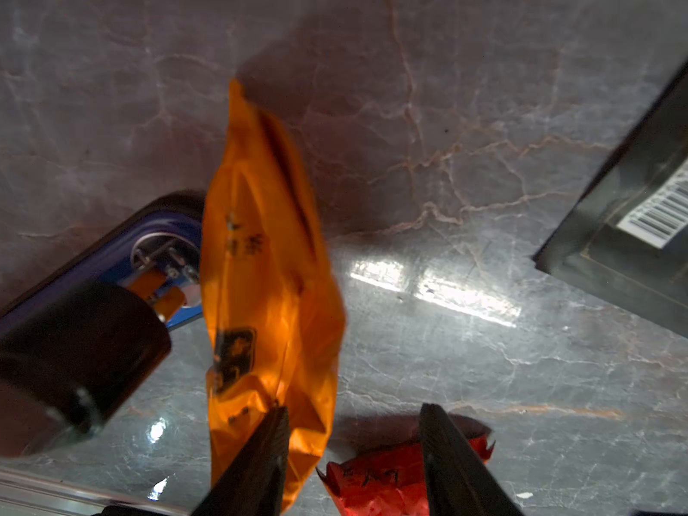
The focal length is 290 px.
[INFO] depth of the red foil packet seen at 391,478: 0.134 m
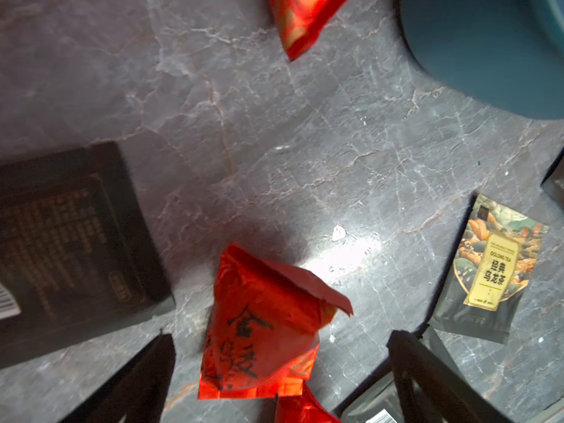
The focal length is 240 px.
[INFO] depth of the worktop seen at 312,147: 0.124 m
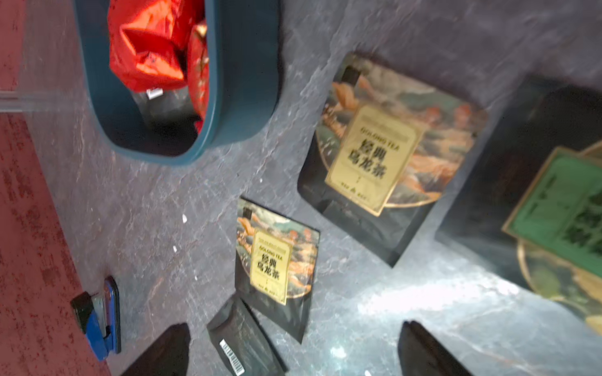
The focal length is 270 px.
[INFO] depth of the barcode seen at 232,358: 0.284 m
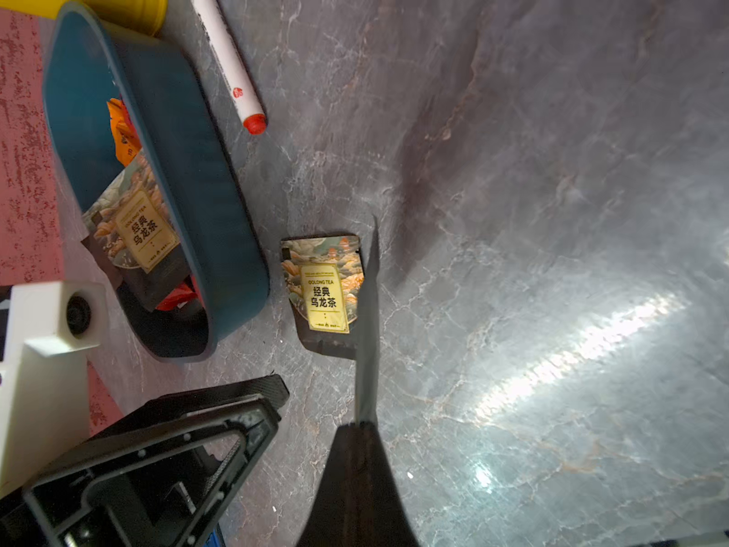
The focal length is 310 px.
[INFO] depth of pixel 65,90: 0.249 m
